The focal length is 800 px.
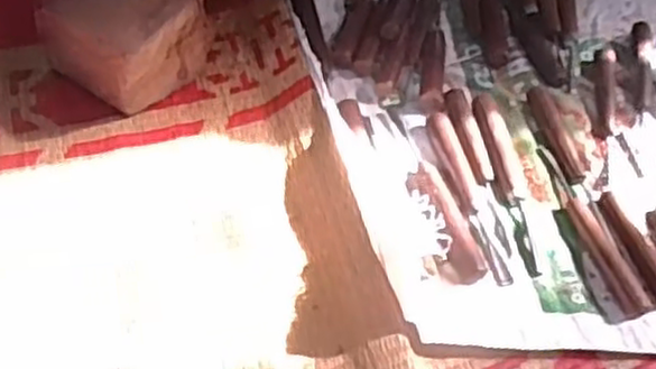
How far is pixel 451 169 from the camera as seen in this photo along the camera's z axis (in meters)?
0.722

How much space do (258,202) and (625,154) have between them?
333 millimetres

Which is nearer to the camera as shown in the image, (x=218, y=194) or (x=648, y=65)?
(x=218, y=194)

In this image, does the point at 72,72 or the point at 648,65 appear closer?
the point at 72,72

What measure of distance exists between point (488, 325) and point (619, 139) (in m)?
0.239

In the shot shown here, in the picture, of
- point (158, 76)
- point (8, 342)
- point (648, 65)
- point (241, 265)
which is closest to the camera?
point (8, 342)

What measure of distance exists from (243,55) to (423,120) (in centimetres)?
19.1

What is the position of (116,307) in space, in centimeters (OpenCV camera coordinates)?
(-17.3, 10.0, 63.0)

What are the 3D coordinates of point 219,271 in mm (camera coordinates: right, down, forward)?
(-93, 73, 660)

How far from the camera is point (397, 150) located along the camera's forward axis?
29.12 inches

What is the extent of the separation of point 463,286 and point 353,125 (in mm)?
178

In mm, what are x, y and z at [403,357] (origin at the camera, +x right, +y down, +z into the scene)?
(54, 129, 606)

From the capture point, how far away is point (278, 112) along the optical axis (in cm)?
74.9

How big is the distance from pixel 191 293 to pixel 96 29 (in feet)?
0.814

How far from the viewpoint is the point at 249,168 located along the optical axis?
0.720 m

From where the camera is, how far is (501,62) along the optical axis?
0.811 metres

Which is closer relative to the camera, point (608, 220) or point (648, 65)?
point (608, 220)

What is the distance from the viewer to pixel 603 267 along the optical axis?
26.82 inches

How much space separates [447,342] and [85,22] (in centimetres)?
40.9

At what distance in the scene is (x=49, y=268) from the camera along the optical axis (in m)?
0.646

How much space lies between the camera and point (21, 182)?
69.3cm

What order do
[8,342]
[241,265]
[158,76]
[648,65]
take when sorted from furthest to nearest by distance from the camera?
[648,65]
[158,76]
[241,265]
[8,342]

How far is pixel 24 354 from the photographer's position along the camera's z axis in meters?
0.593
